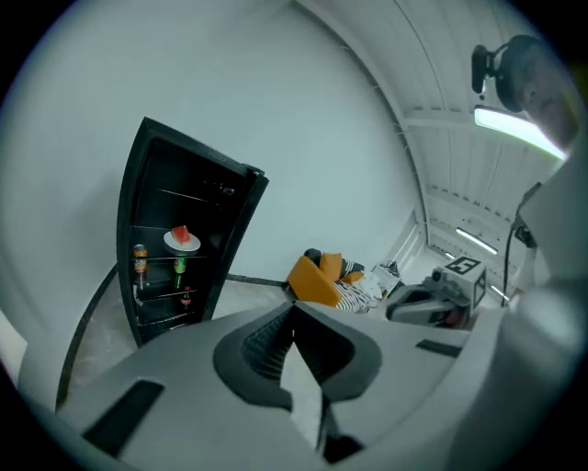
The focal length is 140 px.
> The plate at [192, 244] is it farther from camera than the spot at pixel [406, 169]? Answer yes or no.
no
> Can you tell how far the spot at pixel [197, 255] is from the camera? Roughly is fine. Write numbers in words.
fifty-two centimetres
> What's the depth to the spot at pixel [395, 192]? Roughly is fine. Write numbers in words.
one hundred ninety-three centimetres
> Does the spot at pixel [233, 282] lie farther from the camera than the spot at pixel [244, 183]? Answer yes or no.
yes
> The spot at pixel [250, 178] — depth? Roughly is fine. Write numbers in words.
forty-five centimetres
